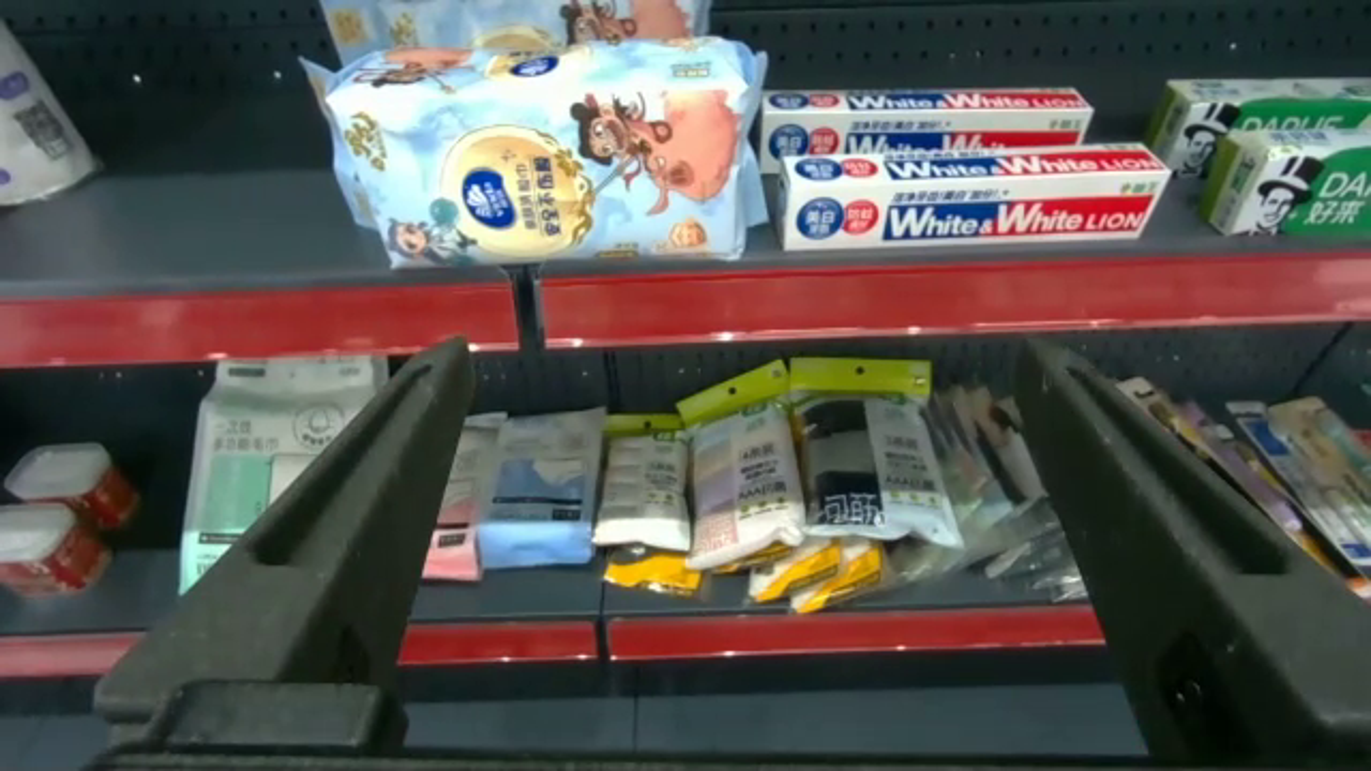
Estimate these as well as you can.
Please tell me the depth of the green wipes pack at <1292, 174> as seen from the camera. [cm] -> around 39.0 cm
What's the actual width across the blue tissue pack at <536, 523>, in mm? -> around 109 mm
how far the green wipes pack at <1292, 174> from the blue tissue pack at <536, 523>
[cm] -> around 65.9 cm
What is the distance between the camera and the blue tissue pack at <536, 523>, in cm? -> around 74.4 cm
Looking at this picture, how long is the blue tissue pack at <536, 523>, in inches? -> around 6.9 in
